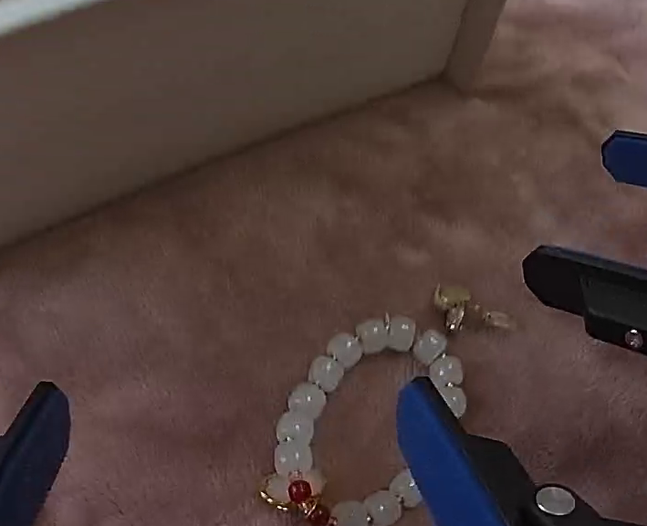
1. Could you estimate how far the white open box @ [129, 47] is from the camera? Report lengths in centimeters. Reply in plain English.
The z-distance from the camera to the white open box @ [129, 47] is 15 cm.
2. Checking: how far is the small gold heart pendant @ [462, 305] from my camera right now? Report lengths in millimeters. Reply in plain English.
In this image, the depth of the small gold heart pendant @ [462, 305] is roughly 189 mm.
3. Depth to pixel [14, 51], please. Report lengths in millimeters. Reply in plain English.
Pixel [14, 51] appears at a camera distance of 126 mm.
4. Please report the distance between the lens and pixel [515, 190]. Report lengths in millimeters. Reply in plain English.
The distance from the camera to pixel [515, 190] is 228 mm.
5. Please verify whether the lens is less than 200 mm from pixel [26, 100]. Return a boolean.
True
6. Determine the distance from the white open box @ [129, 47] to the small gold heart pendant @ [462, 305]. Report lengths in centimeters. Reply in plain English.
The estimated distance from the small gold heart pendant @ [462, 305] to the white open box @ [129, 47] is 14 cm.
